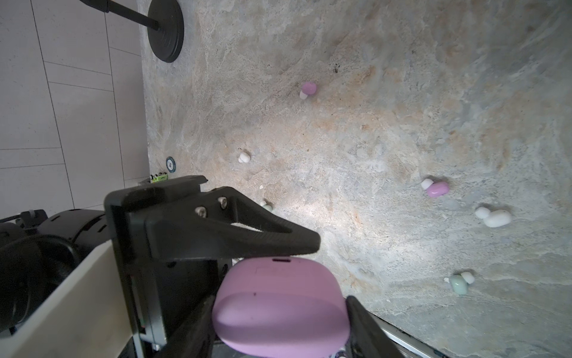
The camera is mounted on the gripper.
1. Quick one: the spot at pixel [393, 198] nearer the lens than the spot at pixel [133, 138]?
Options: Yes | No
Yes
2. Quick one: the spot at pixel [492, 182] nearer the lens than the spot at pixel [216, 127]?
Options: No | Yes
Yes
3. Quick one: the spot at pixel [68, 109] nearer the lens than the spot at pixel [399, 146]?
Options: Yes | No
No
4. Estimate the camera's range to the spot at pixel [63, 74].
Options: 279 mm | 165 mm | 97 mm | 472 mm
472 mm
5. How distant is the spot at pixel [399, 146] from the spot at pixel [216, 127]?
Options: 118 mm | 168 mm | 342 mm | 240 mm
342 mm
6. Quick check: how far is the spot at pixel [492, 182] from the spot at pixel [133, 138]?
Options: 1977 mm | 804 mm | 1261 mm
804 mm
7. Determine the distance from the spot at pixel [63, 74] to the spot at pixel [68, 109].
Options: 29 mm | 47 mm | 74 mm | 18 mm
74 mm
